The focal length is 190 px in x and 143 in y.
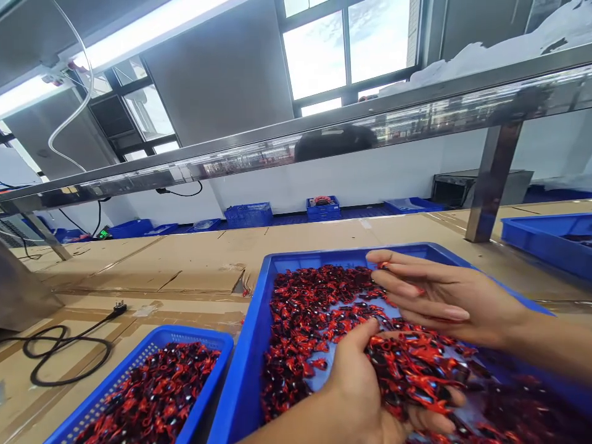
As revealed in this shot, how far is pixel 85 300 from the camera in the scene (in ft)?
1.882

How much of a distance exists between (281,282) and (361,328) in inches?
12.22

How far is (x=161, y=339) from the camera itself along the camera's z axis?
34.8 cm

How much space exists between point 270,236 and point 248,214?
1.949 meters

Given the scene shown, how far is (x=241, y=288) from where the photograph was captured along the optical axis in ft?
1.888

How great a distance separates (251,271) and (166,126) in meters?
3.734

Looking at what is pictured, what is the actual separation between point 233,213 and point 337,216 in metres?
1.514

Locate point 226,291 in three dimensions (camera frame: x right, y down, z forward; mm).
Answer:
(-220, 290, 566)

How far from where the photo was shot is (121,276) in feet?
2.369

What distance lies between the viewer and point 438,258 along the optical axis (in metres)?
0.524

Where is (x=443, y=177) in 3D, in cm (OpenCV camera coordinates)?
(233.2, -95.2, 372.6)

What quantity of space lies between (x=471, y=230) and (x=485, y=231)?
0.030m

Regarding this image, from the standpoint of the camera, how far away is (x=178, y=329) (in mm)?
368

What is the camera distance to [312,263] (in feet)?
1.905

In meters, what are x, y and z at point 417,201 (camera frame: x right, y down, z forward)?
(2.077, -0.475, 3.951)

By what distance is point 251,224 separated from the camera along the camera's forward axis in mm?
2824

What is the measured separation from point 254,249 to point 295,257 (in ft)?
1.079

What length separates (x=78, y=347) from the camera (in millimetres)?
385
